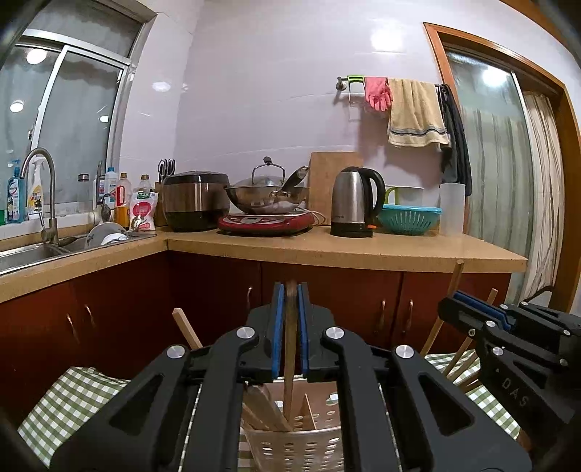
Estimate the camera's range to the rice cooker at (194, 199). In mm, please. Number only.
809
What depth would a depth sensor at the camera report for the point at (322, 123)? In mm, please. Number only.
1047
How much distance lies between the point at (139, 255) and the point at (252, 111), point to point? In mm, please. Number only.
999
